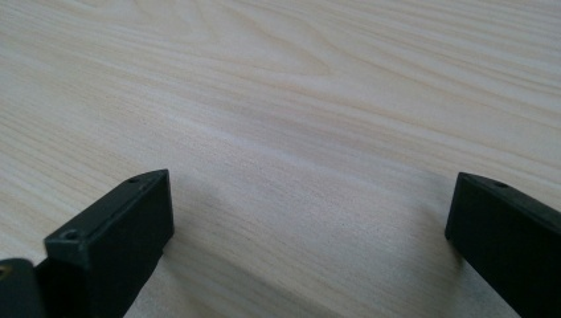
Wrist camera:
Which one's further back, the spot at (94,183) or the spot at (130,215)?

The spot at (94,183)

What's the camera's distance to the spot at (400,23)?

Roughly 5.8 in

Check if the spot at (364,179) is closer to camera than the spot at (150,266).

No

